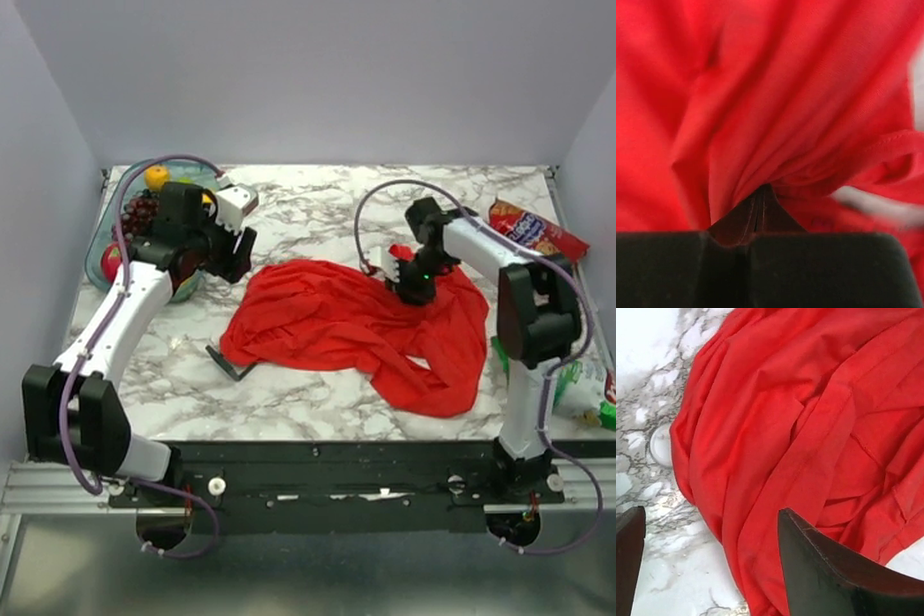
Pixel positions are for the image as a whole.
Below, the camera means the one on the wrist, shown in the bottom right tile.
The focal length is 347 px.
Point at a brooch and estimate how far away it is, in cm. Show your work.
Pixel: (659, 445)
Edges: (659, 427), (660, 465)
Apparent span = sqrt((660 - 659)^2 + (465 - 427)^2) = 38 px
True span: about 3.7 cm
Depth = focal length * true span / apparent span = 347 * 3.7 / 38 = 33.8 cm
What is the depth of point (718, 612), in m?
0.33
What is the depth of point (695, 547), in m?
0.33
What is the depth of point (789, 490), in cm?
29.8
